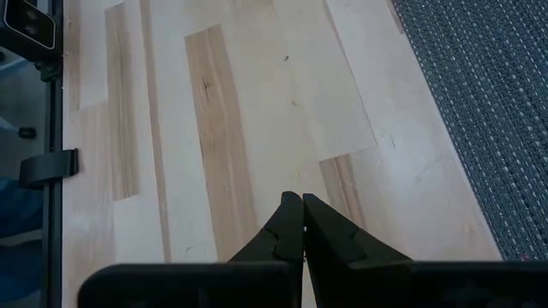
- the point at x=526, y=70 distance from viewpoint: 0.186 m
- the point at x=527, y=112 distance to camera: 0.180 m
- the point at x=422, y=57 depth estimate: 0.203 m
